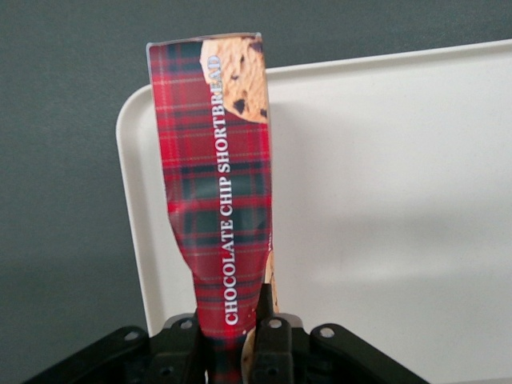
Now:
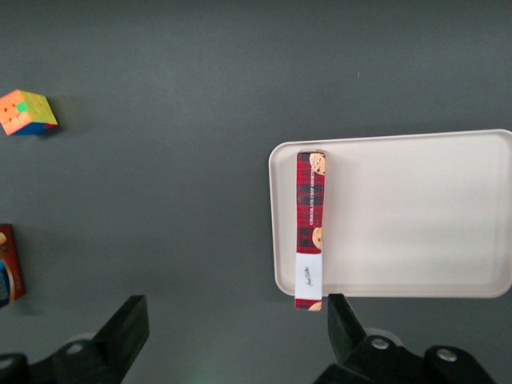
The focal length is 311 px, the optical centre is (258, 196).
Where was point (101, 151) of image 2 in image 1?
out of view
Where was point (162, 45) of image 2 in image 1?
out of view
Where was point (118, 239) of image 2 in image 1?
out of view
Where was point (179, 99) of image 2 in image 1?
out of view
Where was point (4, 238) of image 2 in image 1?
out of view
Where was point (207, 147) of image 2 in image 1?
out of view
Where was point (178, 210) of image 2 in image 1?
out of view
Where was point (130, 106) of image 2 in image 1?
out of view
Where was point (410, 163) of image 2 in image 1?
[437, 109]
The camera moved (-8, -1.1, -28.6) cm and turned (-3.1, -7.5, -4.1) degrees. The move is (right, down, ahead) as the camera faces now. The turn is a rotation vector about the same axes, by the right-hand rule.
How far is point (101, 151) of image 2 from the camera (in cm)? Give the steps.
Match in image 1: out of view, so can't triangulate
Depth ≈ 55.9 cm
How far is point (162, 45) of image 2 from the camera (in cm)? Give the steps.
Match in image 1: out of view, so can't triangulate
Depth ≈ 51.2 cm
